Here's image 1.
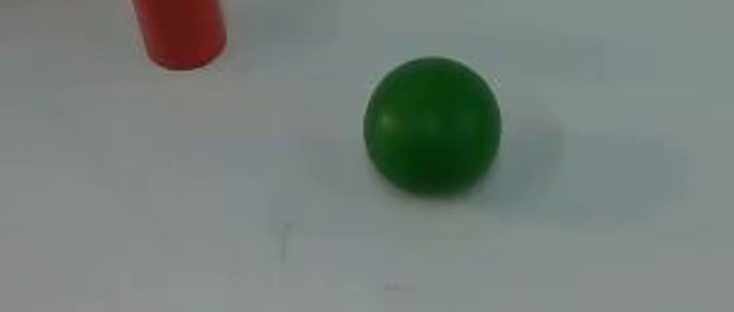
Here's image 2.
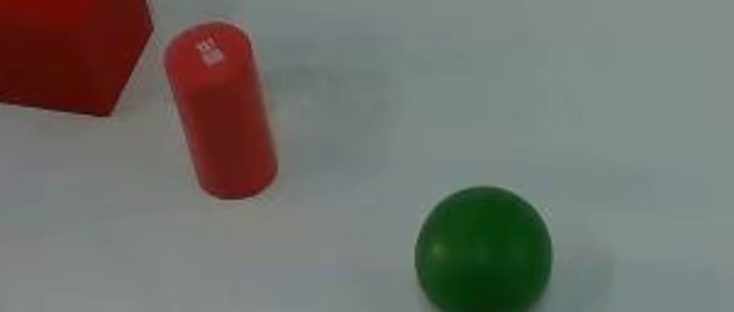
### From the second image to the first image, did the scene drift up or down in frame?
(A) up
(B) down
A

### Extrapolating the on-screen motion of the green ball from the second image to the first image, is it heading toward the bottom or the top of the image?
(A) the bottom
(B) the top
B

